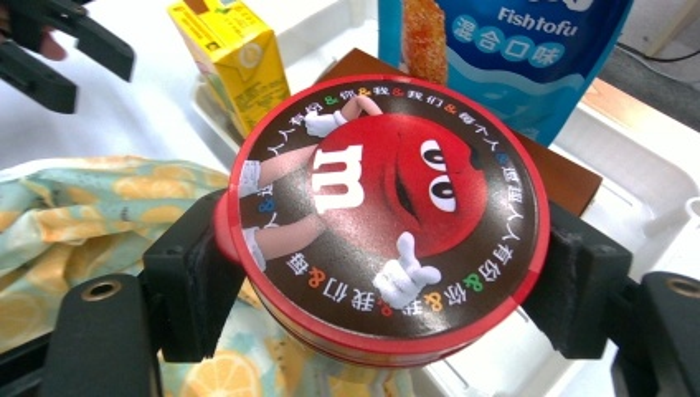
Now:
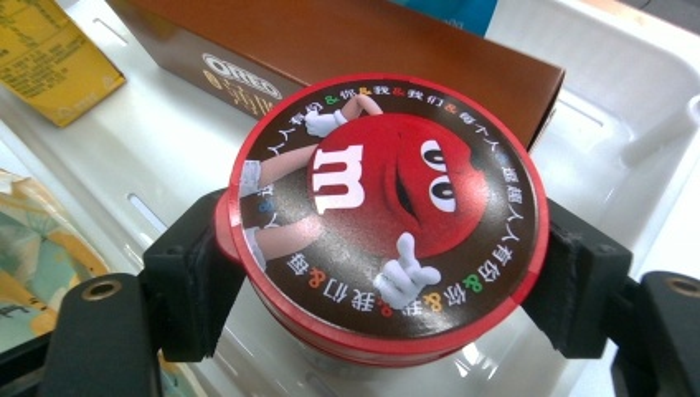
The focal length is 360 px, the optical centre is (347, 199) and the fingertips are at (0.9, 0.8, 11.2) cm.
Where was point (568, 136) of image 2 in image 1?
[606, 210]
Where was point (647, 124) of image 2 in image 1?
[664, 209]
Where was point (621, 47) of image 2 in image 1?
[647, 157]
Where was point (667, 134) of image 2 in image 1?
[673, 219]
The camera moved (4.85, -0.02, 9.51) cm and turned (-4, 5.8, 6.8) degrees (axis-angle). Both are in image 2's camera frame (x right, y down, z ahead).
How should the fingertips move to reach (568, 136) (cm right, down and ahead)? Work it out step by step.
Same point in image 1: (606, 210)
Lens distortion: small
Corrected for the turn = (606, 210) rotated by (4, -5.8, -6.8) degrees = (553, 158)
Disparity in y = 158 - 136 = 22 px
Pixels from centre = 158 - 199 = -41 px
Depth = (focal length * move down - pixels from centre * move ahead) / disparity = (360 * (-0.02) - (-41) * 9.51) / 22 = (-7.2 - (-389.91)) / 22 = 382.71 / 22 = 17.4 cm
Right of the camera = (x - centre x) * depth / focal length = (568 - 347) * 17.4 / 360 = 10.7 cm
Down from the camera = (y - centre y) * depth / focal length = (136 - 199) * 17.4 / 360 = -3.0 cm
Offset = (right, down, depth) - fingertips = (10.7, -3.0, 17.4) - (0.9, 0.8, 11.2) = (9.8, -3.8, 6.2) cm
Would the fingertips close on that exact spot? no
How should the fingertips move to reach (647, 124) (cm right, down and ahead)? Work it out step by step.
Same point in image 1: (664, 209)
Lens distortion: small
Corrected for the turn = (664, 209) rotated by (4, -5.8, -6.8) degrees = (603, 151)
Disparity in x = 603 - 647 = -44 px
Pixels from centre = 603 - 347 = 256 px
Depth = (focal length * move right - pixels from centre * move ahead) / disparity = (360 * 4.85 - 256 * 9.51) / (-44) = (1746 - 2434.56) / (-44) = -688.56 / (-44) = 15.6 cm
Right of the camera ≈ 13.2 cm
Down from the camera ≈ -3.2 cm
Offset = (right, down, depth) - fingertips = (13.2, -3.2, 15.6) - (0.9, 0.8, 11.2) = (12.3, -4.0, 4.4) cm
Would the fingertips close on that exact spot? no
